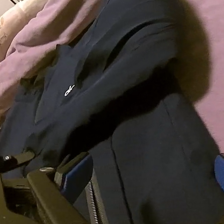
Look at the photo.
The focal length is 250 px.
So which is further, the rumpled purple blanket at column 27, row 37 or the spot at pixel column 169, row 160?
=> The rumpled purple blanket at column 27, row 37 is deeper.
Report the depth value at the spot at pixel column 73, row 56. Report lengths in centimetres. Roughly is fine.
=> The depth is 54 centimetres.
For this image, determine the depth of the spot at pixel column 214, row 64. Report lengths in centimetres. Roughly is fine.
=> The spot at pixel column 214, row 64 sits about 23 centimetres away.
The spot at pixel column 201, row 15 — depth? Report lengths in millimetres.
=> Maybe 297 millimetres.
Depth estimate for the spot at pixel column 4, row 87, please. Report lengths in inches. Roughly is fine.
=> Maybe 29 inches.
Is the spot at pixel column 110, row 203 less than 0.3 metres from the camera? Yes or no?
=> Yes.
